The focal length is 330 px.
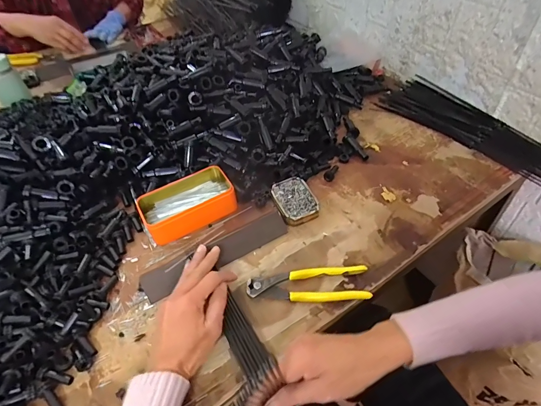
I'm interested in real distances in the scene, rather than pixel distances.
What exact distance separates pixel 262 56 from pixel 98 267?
507mm

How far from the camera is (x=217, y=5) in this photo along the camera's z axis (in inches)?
38.66

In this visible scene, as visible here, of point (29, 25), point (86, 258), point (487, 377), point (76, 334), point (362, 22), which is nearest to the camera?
point (76, 334)

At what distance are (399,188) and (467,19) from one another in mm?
327

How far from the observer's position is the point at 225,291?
436 mm

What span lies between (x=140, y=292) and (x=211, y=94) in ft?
1.272

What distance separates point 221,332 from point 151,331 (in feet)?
0.335

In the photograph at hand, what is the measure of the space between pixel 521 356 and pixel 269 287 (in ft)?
1.441

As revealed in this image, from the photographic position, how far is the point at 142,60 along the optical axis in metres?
0.739

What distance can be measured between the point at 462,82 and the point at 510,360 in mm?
518

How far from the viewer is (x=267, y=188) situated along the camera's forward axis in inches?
22.97

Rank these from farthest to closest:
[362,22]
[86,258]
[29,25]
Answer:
[29,25] → [362,22] → [86,258]

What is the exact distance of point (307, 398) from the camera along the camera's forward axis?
0.315 meters

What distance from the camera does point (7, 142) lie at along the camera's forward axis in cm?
59.8

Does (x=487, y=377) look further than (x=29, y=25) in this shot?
No

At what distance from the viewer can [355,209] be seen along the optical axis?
1.774 feet

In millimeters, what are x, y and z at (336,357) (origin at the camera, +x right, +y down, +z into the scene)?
(64, 149, 318)

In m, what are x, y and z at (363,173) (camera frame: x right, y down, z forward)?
(0.169, -0.053, 0.593)

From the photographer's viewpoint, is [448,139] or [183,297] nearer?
[183,297]

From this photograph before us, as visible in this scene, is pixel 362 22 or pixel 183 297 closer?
pixel 183 297

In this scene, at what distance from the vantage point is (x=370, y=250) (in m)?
0.491

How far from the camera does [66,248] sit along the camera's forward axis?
512mm

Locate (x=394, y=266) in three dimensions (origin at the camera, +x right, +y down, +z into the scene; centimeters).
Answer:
(17.9, 9.1, 46.6)
